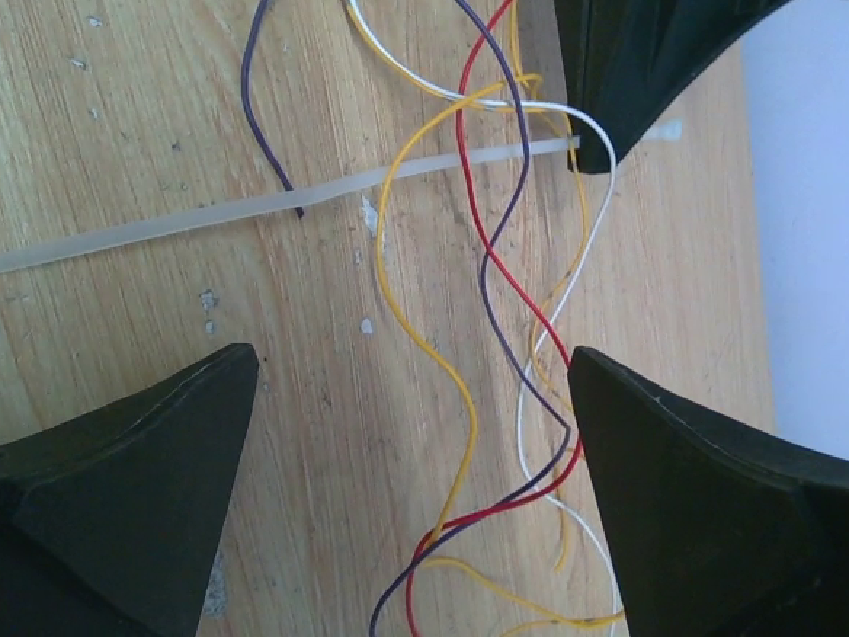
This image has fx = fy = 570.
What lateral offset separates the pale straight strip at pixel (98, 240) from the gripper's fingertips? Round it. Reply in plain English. The TCP must translate sideways to align with the pale straight strip at pixel (98, 240), by 7 centimeters to the left.
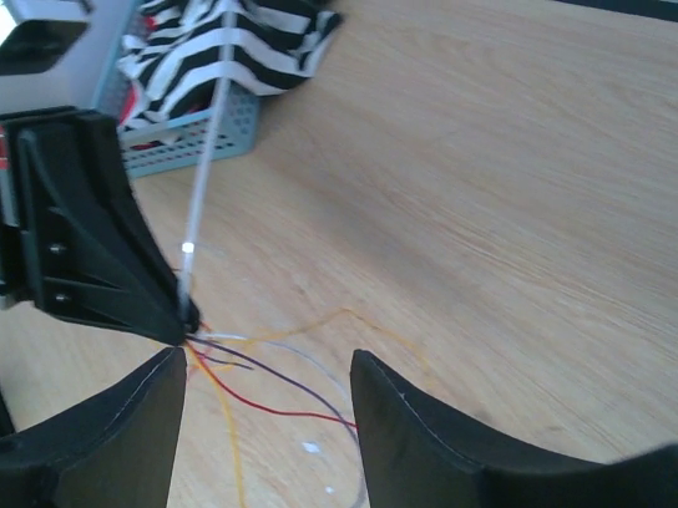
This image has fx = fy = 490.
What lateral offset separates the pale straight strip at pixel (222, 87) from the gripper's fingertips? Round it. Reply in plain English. The TCP must translate sideways to align with the pale straight strip at pixel (222, 87), by 6 centimeters to the left.
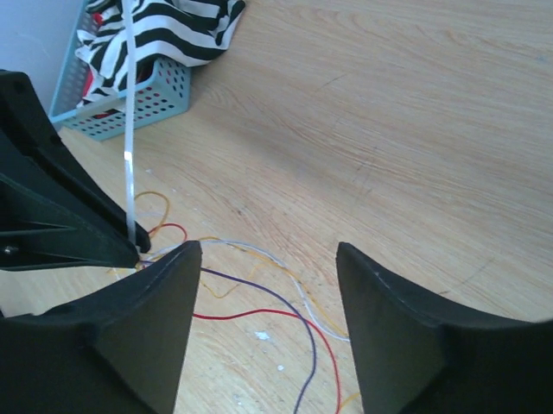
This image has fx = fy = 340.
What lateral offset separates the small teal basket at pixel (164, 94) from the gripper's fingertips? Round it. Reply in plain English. The TCP must translate sideways to align with the small teal basket at pixel (164, 94), by 15 centimeters to the left.
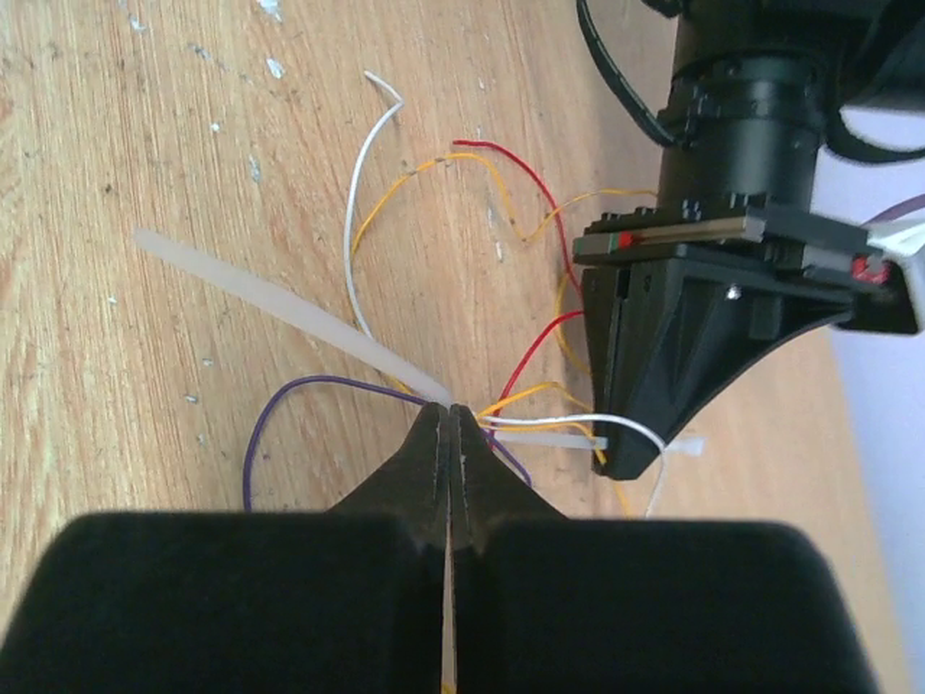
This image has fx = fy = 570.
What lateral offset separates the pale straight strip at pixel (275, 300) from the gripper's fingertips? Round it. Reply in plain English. The TCP must translate sideways to align with the pale straight strip at pixel (275, 300), by 5 centimeters to the left.
